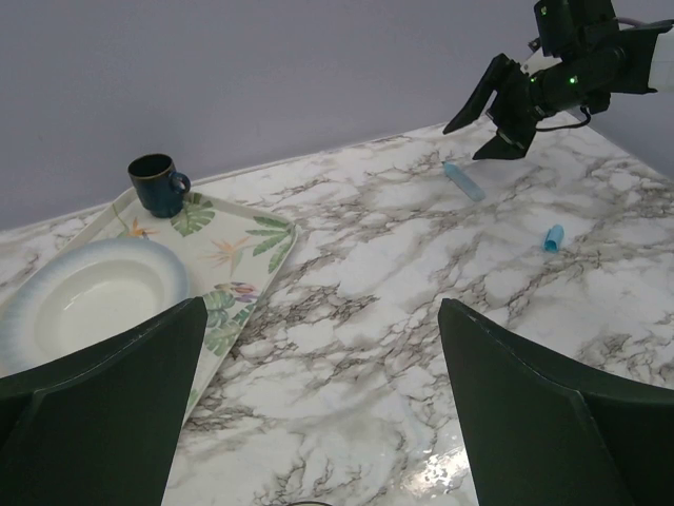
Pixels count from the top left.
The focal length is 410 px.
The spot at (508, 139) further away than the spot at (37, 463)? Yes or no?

Yes

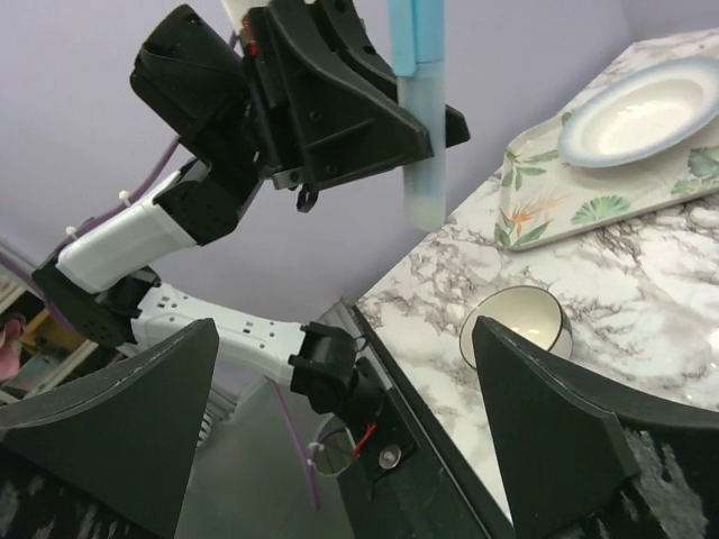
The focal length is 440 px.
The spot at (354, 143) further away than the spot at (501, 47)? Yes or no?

No

